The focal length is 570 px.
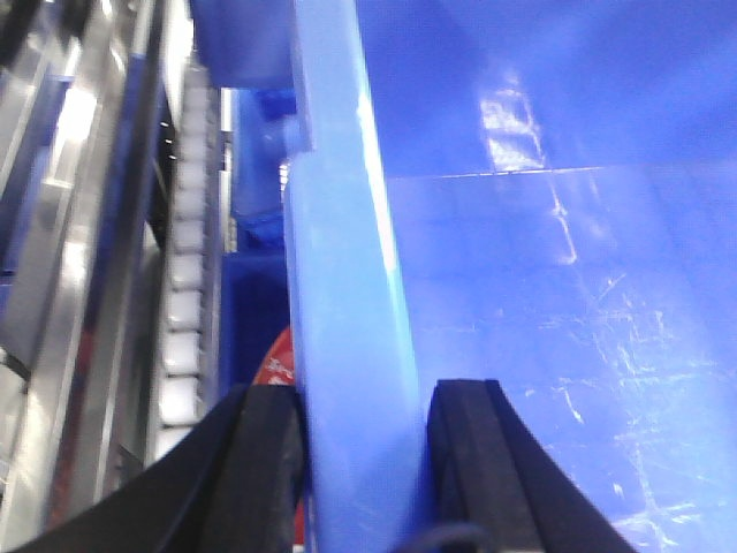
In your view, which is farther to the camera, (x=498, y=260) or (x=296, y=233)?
(x=498, y=260)

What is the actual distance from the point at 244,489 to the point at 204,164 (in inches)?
20.50

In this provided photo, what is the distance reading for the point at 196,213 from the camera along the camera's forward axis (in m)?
0.53

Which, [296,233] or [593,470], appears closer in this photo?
[296,233]

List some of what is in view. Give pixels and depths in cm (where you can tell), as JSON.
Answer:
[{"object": "blue bin", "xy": [553, 346], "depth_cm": 29.0}, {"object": "red packet", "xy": [280, 364]}]

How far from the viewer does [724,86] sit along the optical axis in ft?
0.91

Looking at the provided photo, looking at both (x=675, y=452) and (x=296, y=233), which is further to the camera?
(x=675, y=452)

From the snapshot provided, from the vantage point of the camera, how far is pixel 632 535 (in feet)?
0.84

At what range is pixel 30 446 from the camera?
1.146 feet

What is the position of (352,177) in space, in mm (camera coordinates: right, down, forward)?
(0, -15, 118)

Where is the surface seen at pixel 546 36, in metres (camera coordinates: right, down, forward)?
(0.091, -0.100, 0.265)

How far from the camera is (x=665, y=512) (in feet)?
0.86

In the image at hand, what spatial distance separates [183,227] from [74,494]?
0.24m

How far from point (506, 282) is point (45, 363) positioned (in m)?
0.30

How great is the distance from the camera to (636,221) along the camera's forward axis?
33.0 cm

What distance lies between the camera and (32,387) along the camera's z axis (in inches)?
14.67

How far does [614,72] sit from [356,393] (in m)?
0.26

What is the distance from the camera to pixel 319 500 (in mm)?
94
